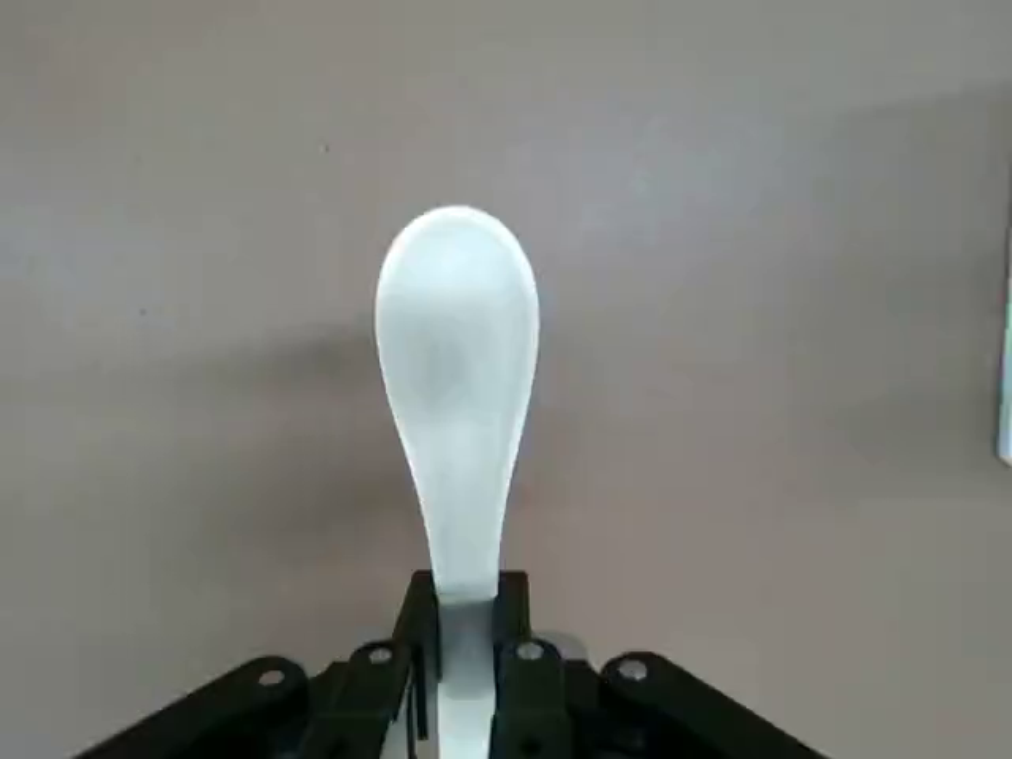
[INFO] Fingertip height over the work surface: 24.2 cm
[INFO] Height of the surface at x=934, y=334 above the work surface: 0.0 cm
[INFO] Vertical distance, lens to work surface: 38.4 cm
